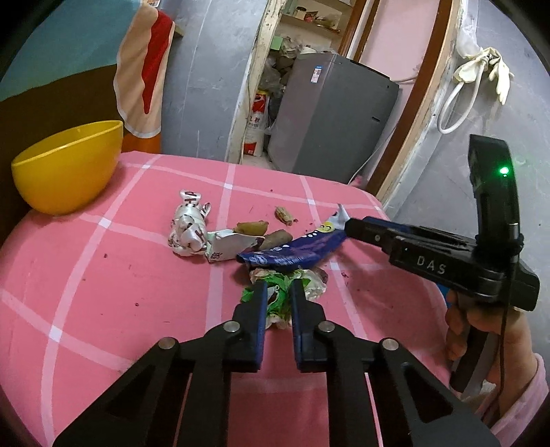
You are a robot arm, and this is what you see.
point 311,216 further than 100 mm from cam
Format: JSON
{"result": true}
Quick one: point 339,152 or point 113,350, which is farther out from the camera? Format: JSON
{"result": "point 339,152"}
What is the depth separation between point 318,369 and point 163,181, the farther of the two? Use millimetres. Format: JSON
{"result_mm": 137}
